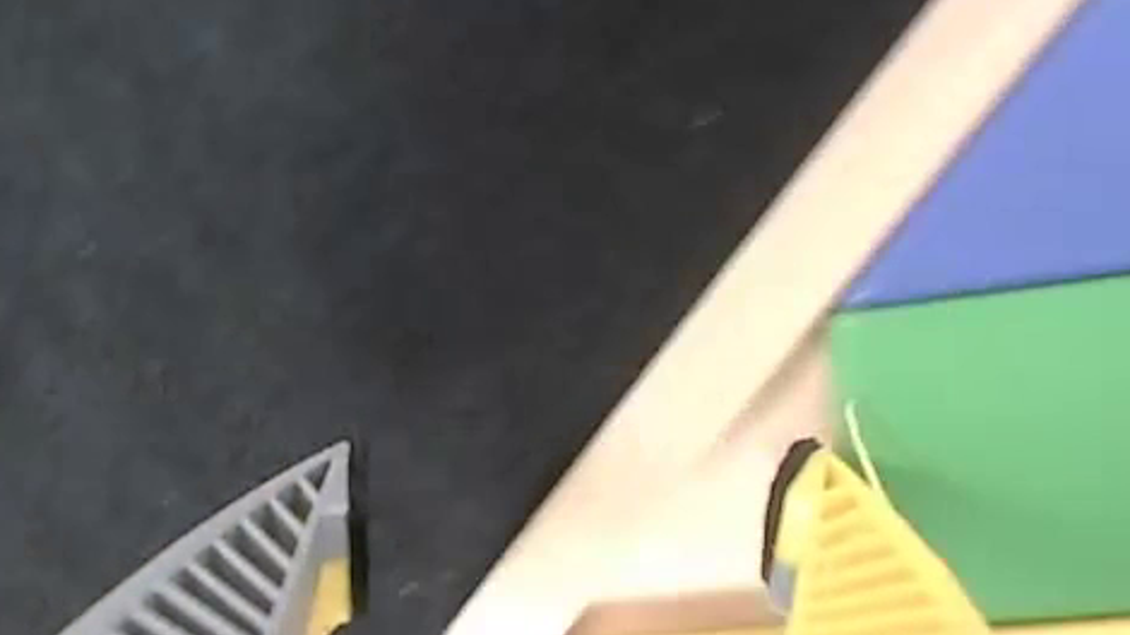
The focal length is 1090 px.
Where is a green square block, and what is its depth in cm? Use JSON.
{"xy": [1032, 422], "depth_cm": 11.7}
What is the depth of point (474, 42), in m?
0.129
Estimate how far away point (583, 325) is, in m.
0.130
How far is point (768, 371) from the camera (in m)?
0.124
